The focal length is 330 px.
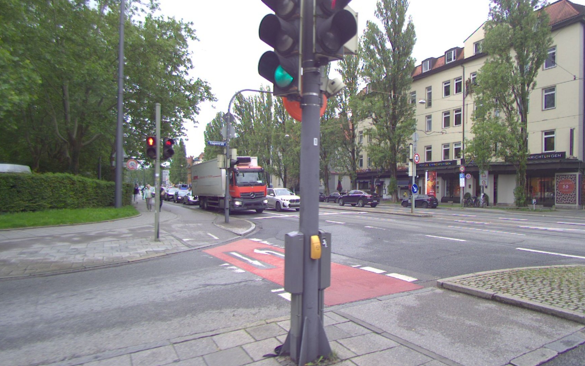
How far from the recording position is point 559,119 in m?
32.9

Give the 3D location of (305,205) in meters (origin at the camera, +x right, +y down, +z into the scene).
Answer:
(0.11, 0.18, 2.78)

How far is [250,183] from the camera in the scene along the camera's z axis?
21394mm

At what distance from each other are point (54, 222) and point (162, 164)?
19.1 metres

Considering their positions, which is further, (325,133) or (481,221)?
(325,133)

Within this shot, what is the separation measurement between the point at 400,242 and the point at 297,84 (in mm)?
7782

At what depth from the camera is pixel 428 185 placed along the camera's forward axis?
40055mm

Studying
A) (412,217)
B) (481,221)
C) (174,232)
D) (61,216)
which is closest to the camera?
(174,232)

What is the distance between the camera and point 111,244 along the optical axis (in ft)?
28.2

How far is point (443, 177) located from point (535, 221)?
31512mm

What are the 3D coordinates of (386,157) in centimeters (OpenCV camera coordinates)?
(1244, -327, 4360)

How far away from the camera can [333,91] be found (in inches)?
112

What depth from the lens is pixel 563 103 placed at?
32.7 metres

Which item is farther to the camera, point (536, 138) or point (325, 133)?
point (325, 133)

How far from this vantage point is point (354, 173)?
52460mm

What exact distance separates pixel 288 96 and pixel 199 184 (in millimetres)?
25748

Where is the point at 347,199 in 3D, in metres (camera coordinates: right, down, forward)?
(5.45, 1.60, 32.89)

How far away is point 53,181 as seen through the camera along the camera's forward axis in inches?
664

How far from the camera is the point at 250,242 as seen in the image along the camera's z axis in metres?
9.50

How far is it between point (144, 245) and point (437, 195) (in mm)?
44309

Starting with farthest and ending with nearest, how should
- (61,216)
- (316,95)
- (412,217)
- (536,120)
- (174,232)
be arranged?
(536,120), (412,217), (61,216), (174,232), (316,95)

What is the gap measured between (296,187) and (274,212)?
57.8 feet
